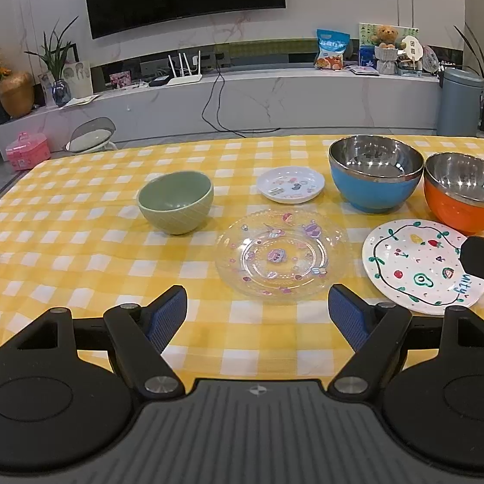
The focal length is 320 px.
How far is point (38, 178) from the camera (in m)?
0.590
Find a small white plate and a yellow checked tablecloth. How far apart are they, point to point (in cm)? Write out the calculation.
Small white plate: at (290, 184), depth ≈ 46.4 cm
Yellow checked tablecloth: at (83, 237), depth ≈ 40.2 cm
Offset in the image plane ≈ 29.9 cm
Depth offset = 46.4 - 40.2 = 6.2 cm
Total distance = sqrt(offset in the image plane^2 + depth offset^2) = sqrt(29.9^2 + 6.2^2) = 30.5 cm
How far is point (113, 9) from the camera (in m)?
1.491
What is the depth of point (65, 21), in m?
1.568
